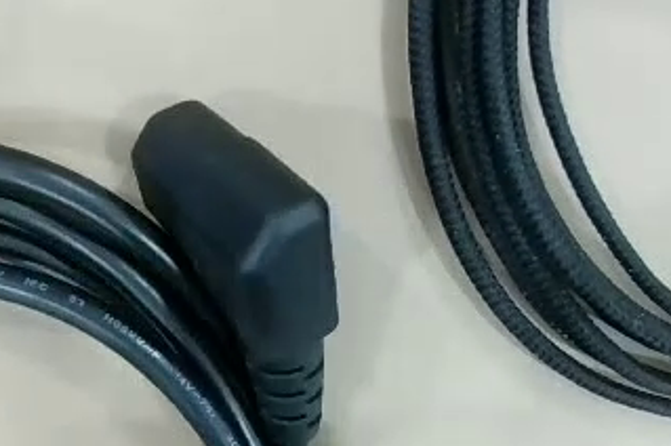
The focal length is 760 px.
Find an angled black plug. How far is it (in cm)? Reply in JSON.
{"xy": [240, 236], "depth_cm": 10.2}
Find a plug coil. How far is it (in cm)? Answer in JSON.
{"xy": [200, 383], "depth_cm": 12.7}
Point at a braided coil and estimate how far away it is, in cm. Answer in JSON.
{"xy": [474, 175], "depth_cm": 13.1}
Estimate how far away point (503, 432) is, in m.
0.16
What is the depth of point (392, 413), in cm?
15.3
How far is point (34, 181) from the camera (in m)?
0.12
